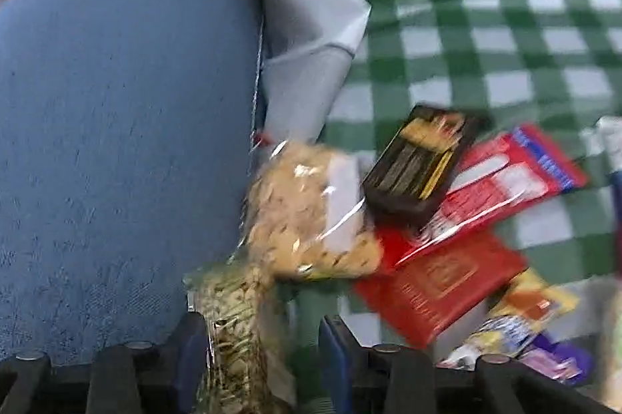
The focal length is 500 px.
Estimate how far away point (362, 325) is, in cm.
25.3
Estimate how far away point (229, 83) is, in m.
0.288
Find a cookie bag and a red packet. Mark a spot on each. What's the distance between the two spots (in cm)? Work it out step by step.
Cookie bag: at (309, 227), depth ≈ 24.9 cm
Red packet: at (419, 300), depth ≈ 24.6 cm
Difference across the image ≈ 6.9 cm
Depth difference = 24.9 - 24.6 = 0.3 cm
Straight-line distance = √(difference across the image² + depth difference²) = √(6.9² + 0.3²) = 6.9 cm
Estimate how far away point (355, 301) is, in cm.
26.1
